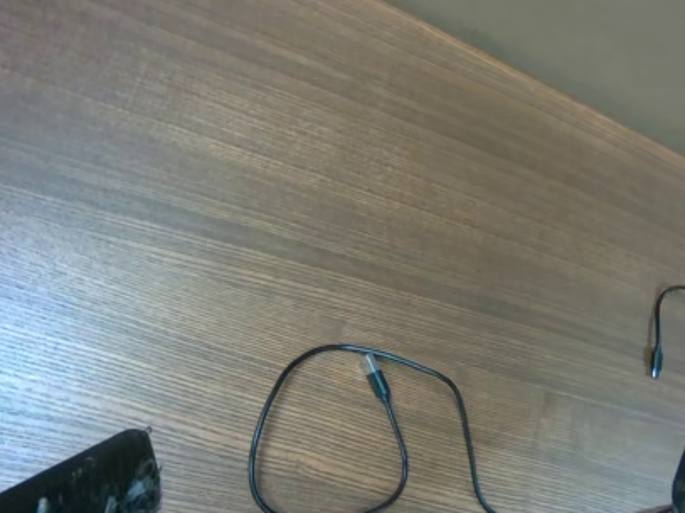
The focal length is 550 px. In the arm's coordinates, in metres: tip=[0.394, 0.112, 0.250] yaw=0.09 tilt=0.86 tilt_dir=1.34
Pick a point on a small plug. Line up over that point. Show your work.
Small plug: pixel (376, 377)
Spot straight below the gripper: (269, 463)
Gap right in the image ≈ 0.062 m
Gap up in the image ≈ 0.056 m
Image right, in the arm's axes = (cos(yaw), sin(yaw)) = (cos(0.09), sin(0.09)) = (0.996, 0.090)
Image up, in the arm's axes = (-sin(yaw), cos(yaw)) = (-0.090, 0.996)
Move = gap right * image right + gap up * image up = 0.062 * (0.996, 0.090) + 0.056 * (-0.090, 0.996) = (0.057, 0.061) m
Goal = tip + move = (0.394, 0.112) + (0.057, 0.061) = (0.451, 0.173) m
Length of the move = sqrt(0.057^2 + 0.061^2) = 0.083 m
Already lined up (within 0.02 m)? 0.083 >= 0.02, so no
